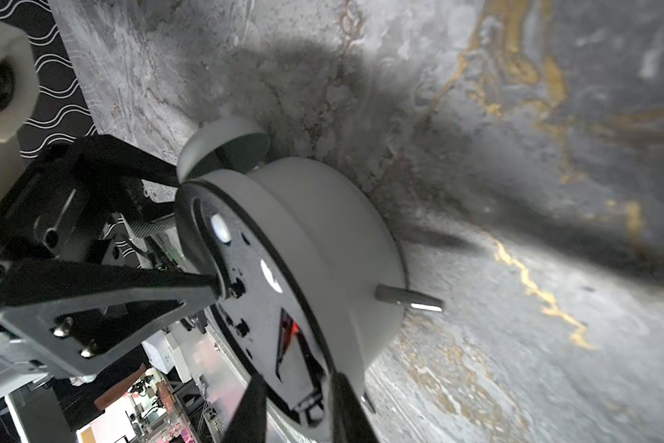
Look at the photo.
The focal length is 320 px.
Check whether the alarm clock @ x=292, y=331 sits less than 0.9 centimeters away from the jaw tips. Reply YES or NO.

NO

